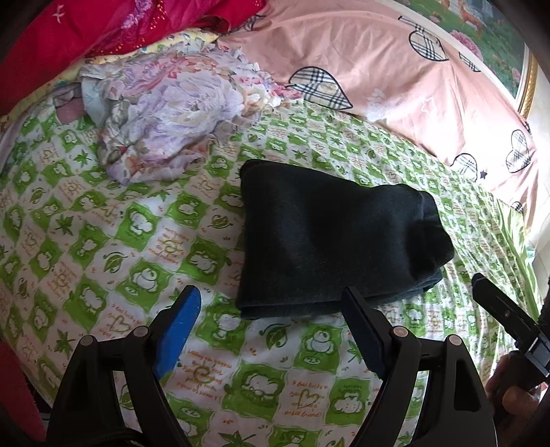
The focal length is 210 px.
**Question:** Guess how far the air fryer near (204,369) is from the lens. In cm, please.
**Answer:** No air fryer in view, so I can't say.

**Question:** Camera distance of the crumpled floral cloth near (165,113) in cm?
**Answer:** roughly 23.8 centimeters

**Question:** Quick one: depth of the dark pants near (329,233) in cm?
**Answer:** roughly 17.3 centimeters

